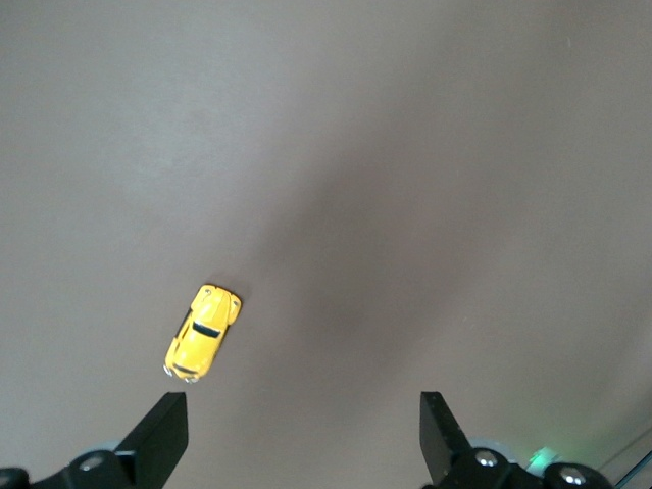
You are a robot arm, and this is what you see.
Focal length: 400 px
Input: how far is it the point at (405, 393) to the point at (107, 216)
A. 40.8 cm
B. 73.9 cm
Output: A
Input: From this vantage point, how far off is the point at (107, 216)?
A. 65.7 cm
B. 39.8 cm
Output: B
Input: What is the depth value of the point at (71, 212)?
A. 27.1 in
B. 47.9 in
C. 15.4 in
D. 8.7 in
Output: C
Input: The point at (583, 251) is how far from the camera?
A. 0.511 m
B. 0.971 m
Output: A
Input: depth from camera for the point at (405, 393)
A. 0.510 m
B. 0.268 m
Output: A
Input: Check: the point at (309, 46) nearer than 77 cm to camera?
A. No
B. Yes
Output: B
